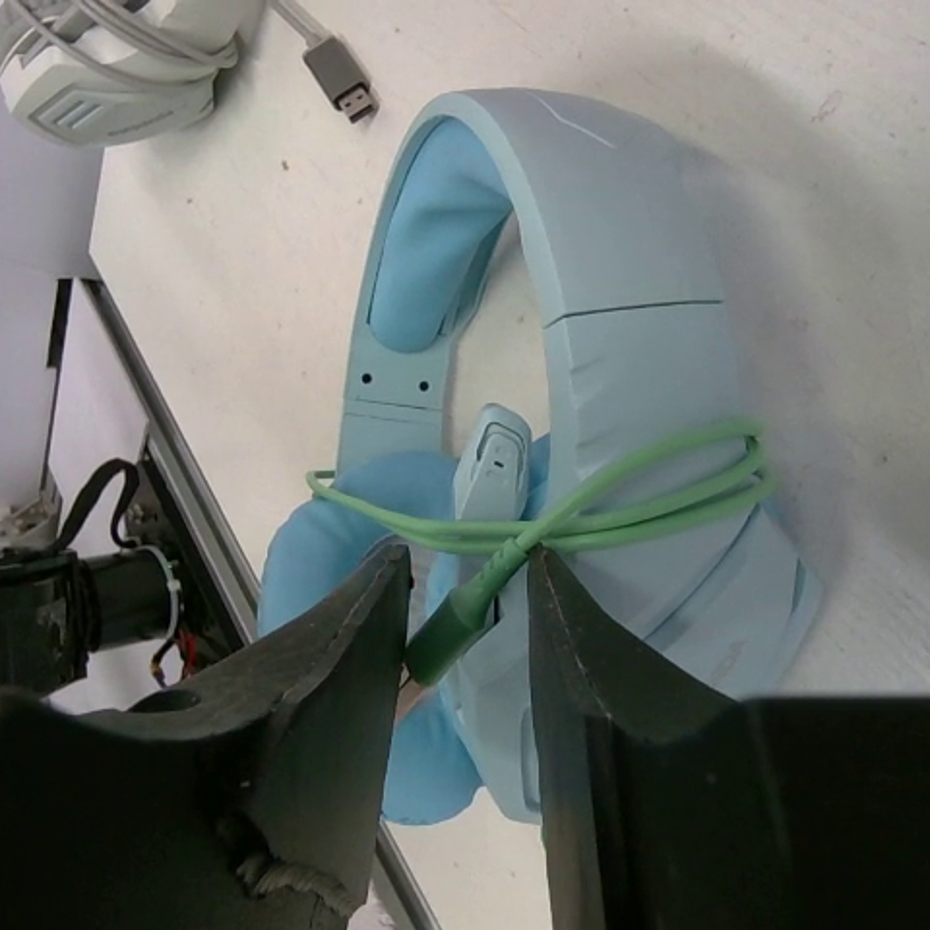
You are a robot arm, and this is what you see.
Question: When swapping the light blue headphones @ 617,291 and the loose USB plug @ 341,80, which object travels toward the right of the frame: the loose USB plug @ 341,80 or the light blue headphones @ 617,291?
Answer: the loose USB plug

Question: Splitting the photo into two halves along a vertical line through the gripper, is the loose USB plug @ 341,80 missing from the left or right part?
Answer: right

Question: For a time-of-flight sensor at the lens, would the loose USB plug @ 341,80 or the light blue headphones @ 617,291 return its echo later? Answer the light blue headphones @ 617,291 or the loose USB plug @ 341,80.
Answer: the loose USB plug

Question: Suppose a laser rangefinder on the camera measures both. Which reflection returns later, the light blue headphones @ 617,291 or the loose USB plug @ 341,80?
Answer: the loose USB plug

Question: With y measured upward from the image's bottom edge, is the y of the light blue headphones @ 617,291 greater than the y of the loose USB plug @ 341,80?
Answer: no

